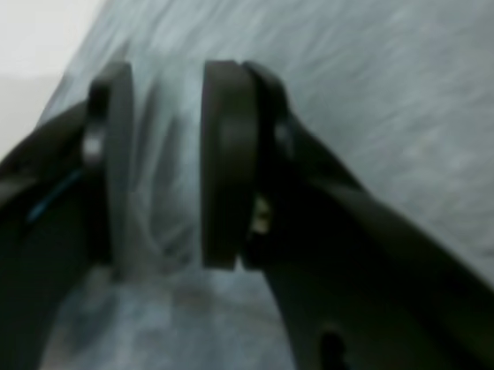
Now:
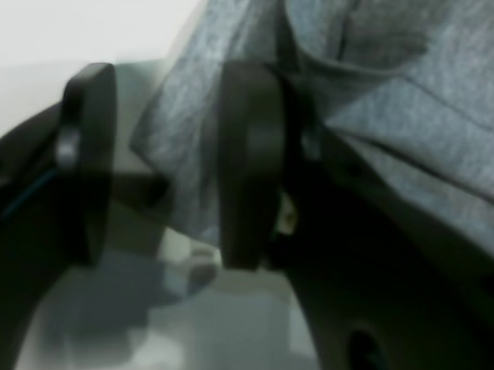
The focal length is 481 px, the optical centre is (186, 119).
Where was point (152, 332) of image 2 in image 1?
out of view
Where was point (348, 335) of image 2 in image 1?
on the gripper
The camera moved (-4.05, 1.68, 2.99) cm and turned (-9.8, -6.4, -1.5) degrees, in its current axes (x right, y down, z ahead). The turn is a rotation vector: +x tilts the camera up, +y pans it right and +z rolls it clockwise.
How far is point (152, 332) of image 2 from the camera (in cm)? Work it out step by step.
Same point in image 1: out of view, so can't triangulate
Depth by eye: about 13.2 cm
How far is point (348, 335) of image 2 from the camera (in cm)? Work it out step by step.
Same point in image 1: it moves with the camera, so can't triangulate
Depth by eye: about 7.8 cm
